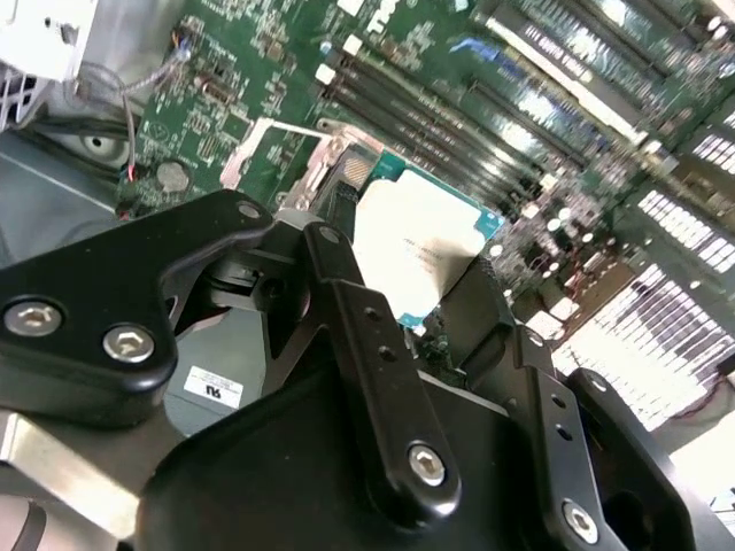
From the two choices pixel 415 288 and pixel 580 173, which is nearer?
pixel 415 288

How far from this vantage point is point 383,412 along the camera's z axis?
6.8 cm

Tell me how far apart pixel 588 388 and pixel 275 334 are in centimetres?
7.7

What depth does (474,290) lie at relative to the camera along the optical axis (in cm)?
14.4

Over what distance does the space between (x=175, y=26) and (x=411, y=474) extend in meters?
0.261

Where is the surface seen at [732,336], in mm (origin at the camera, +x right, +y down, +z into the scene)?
(177, 31, 217)

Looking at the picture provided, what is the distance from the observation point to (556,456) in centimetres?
7.8

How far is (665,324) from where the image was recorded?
0.998ft

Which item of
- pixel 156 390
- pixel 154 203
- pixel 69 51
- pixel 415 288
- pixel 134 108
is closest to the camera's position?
pixel 156 390

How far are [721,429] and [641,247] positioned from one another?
12.9 centimetres

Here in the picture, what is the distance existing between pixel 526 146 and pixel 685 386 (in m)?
0.202

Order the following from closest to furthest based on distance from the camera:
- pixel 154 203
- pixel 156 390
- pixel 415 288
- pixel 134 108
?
1. pixel 156 390
2. pixel 415 288
3. pixel 134 108
4. pixel 154 203

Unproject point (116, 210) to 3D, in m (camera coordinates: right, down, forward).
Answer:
(-0.157, -0.039, 0.284)

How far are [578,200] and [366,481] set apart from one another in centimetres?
28.3

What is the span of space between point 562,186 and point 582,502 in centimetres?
25.7

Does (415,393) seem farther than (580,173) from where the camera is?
No

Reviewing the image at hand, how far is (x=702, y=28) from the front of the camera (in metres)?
0.239

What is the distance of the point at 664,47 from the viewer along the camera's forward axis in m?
0.248

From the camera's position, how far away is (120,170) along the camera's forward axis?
1.014ft

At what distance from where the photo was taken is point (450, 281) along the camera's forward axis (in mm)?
156

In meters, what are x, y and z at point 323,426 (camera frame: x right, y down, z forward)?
(-0.007, 0.024, 0.070)

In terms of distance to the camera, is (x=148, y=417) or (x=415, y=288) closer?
(x=148, y=417)

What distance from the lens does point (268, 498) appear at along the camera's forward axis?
0.187 ft
